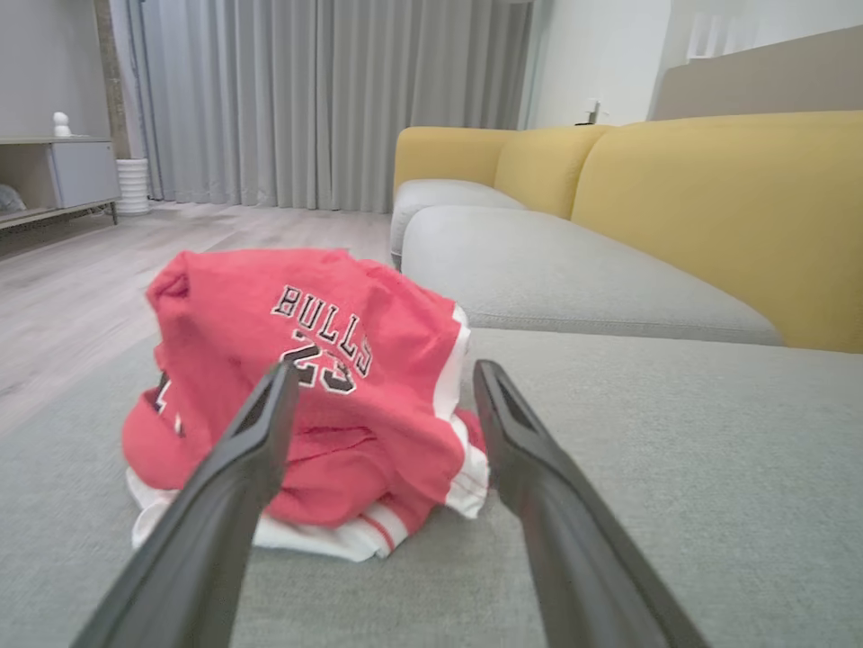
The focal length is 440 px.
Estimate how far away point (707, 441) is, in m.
0.29
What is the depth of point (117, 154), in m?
2.92
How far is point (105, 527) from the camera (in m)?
0.23
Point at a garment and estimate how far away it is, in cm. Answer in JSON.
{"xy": [312, 395], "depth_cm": 19.3}
